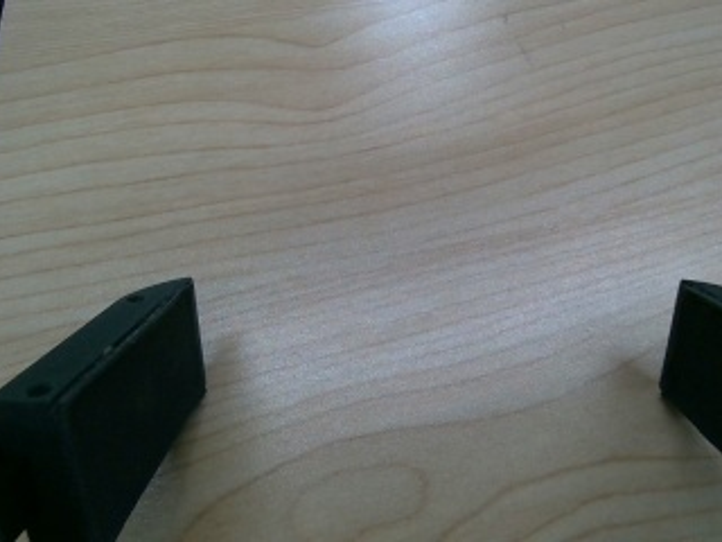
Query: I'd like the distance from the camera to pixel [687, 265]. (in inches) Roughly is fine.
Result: 4
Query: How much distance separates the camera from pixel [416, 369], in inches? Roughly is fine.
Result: 4
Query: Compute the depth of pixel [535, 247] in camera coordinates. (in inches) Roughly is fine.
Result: 4
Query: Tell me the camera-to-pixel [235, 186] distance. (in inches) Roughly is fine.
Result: 5
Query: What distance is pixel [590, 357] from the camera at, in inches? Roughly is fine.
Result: 4
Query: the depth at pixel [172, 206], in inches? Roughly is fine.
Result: 5
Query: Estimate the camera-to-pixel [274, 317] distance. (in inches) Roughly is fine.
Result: 4
